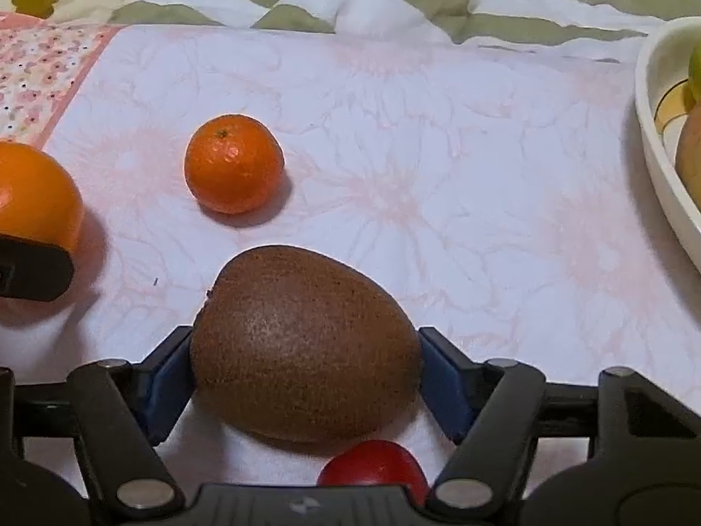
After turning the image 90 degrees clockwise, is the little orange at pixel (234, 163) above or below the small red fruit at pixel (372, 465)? above
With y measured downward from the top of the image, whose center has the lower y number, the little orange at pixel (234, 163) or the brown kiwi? the little orange
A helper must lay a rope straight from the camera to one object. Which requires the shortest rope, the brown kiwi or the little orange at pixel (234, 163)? the brown kiwi
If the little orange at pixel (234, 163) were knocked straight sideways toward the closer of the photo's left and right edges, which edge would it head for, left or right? left
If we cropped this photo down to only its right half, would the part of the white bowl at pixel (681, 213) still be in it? yes
